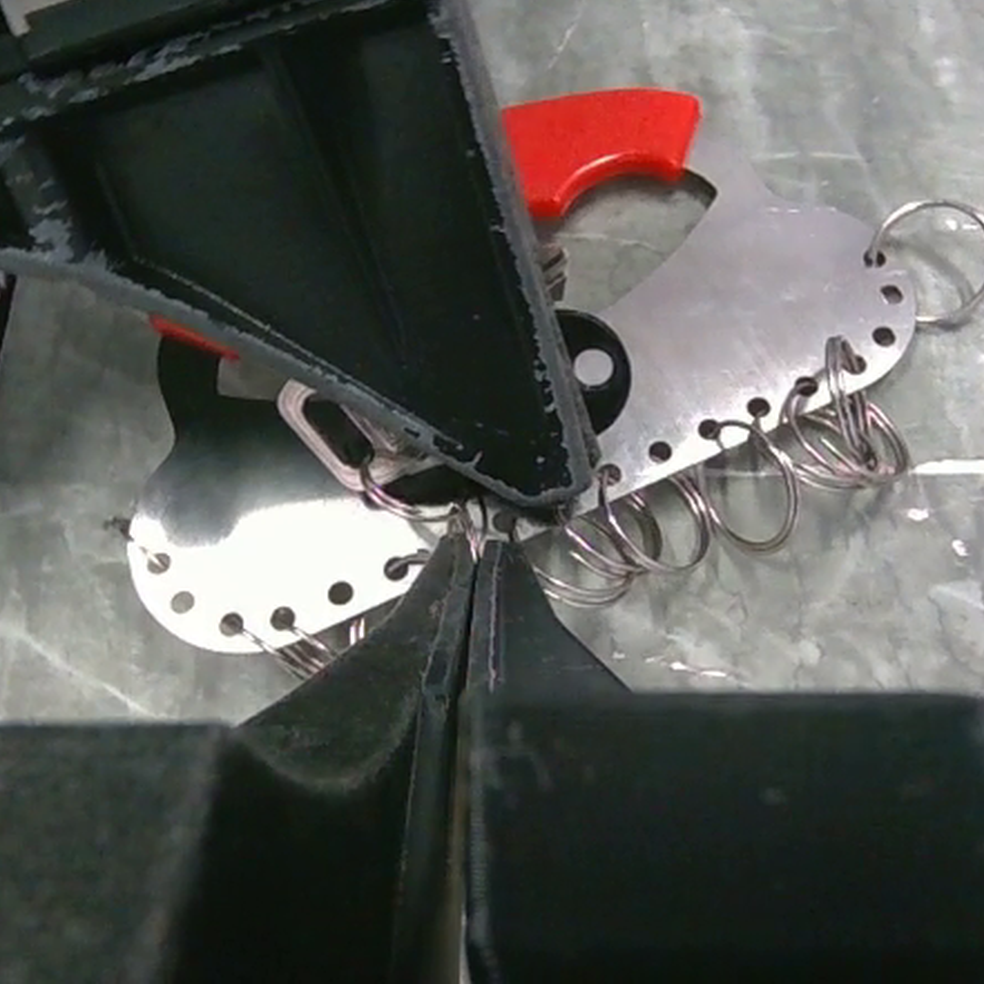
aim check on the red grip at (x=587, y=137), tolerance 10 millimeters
No.

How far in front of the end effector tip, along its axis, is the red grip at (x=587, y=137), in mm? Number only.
98

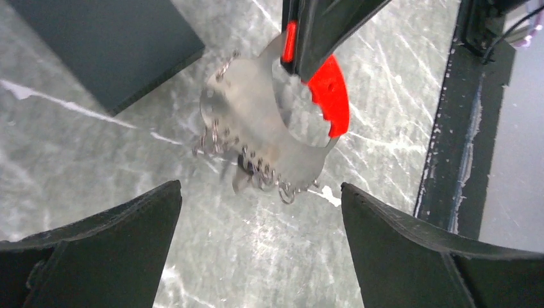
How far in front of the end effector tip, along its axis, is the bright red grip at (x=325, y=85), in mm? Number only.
74

